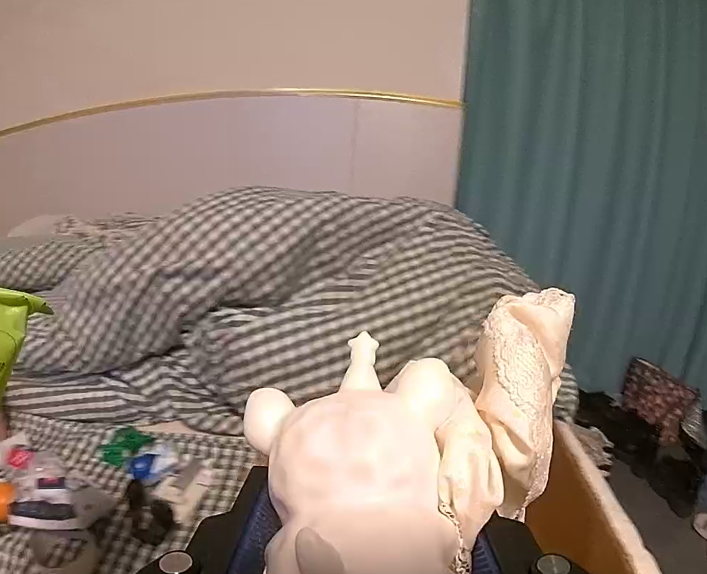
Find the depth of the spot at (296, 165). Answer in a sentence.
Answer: The spot at (296, 165) is at a depth of 138cm.
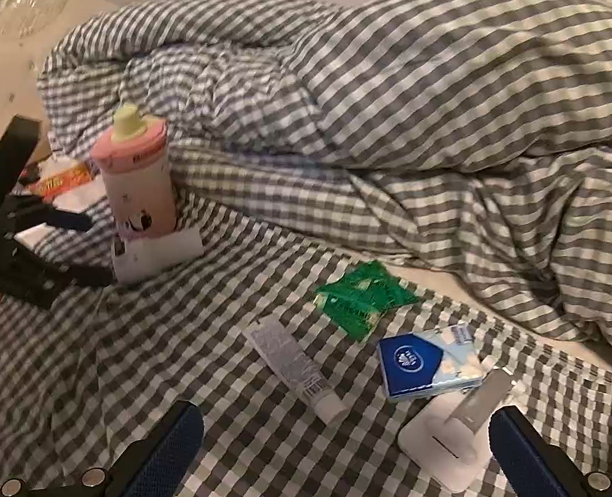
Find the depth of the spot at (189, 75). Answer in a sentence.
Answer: The spot at (189, 75) is at a depth of 39cm.
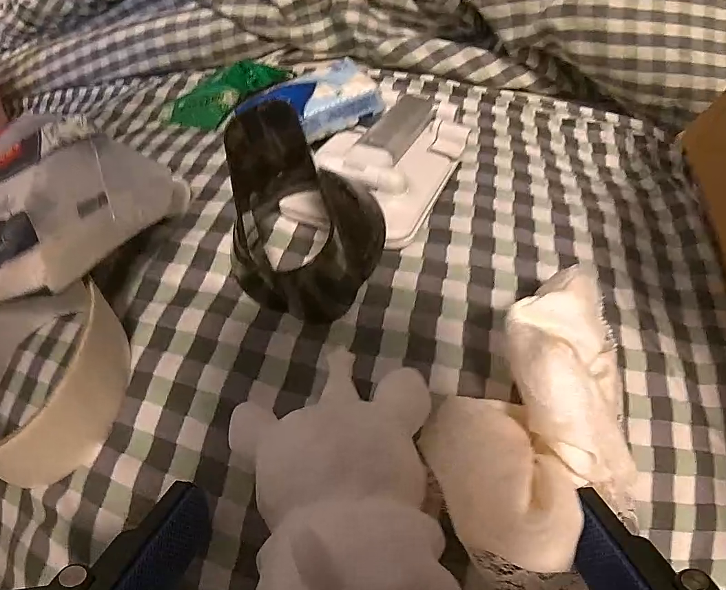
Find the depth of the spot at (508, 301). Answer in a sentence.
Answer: The spot at (508, 301) is at a depth of 15cm.
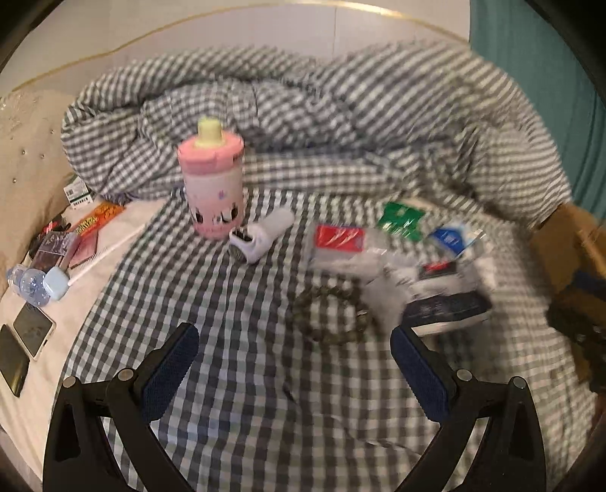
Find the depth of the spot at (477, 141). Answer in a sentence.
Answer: The spot at (477, 141) is at a depth of 27cm.
